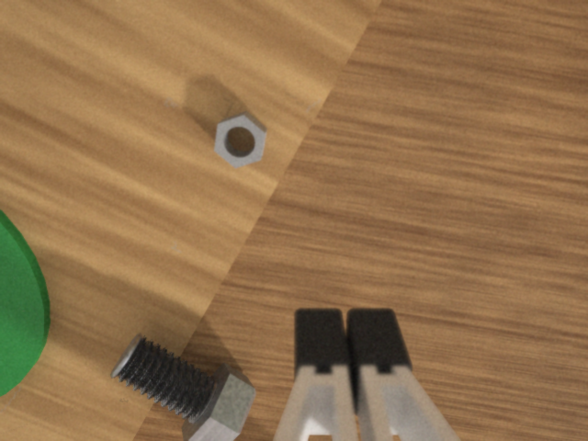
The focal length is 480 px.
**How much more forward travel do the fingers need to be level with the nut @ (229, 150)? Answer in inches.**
1.8 inches

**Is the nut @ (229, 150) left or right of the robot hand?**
Left

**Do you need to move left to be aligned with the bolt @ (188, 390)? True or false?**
True

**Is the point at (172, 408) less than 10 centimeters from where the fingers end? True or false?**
True

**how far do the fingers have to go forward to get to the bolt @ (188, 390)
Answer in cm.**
3.3 centimeters

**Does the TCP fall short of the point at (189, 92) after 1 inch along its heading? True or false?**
True

